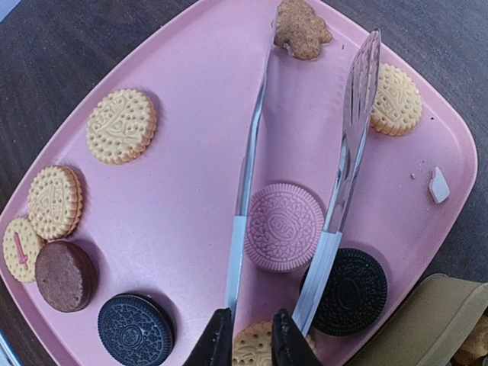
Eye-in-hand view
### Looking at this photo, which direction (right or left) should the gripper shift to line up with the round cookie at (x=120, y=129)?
left

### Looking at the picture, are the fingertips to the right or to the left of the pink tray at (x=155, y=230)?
right

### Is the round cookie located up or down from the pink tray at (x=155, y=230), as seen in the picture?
up

